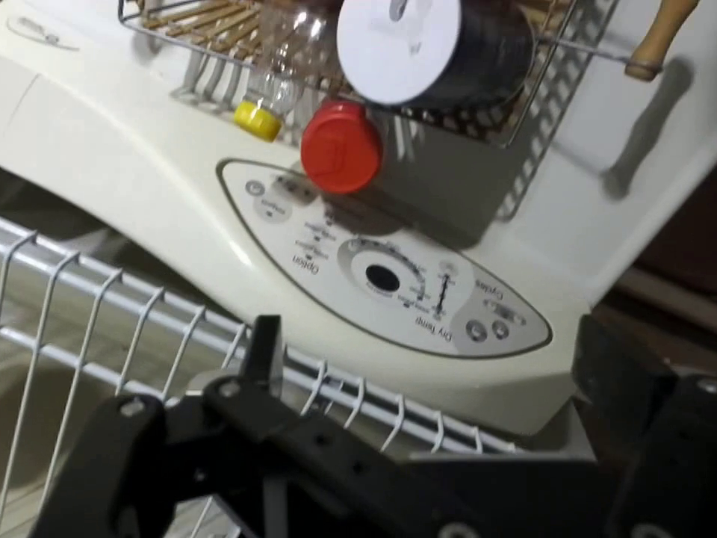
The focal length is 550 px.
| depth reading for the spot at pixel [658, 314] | 61.6 inches |
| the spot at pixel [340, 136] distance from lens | 16.7 inches |
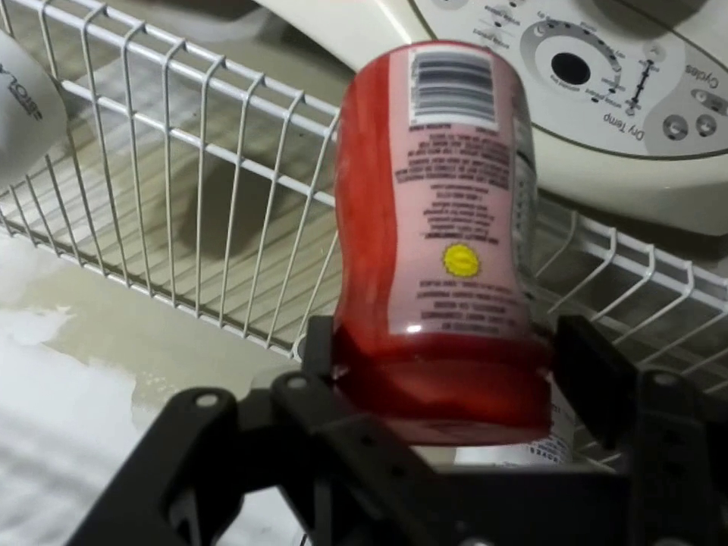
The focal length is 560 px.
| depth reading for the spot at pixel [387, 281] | 5.8 inches |
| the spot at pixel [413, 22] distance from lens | 17.6 inches |
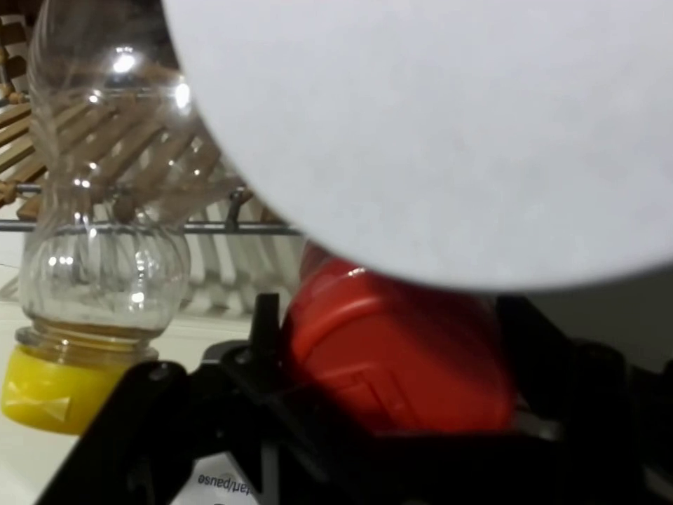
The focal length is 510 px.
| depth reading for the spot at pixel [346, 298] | 4.9 inches |
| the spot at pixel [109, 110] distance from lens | 5.0 inches |
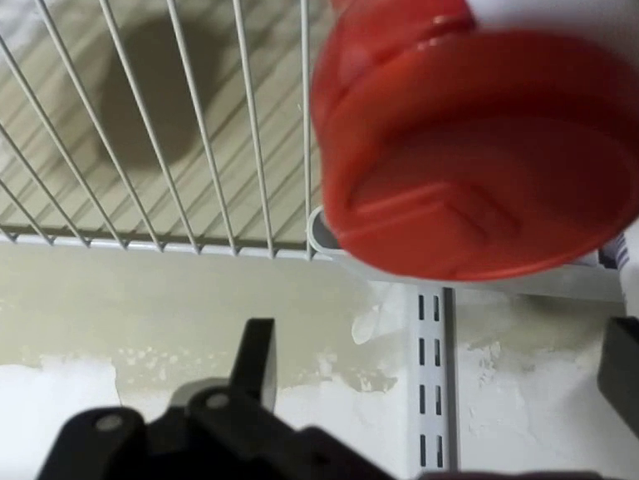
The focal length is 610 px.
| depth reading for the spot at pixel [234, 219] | 17.4 inches |
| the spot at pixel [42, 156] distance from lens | 18.7 inches |
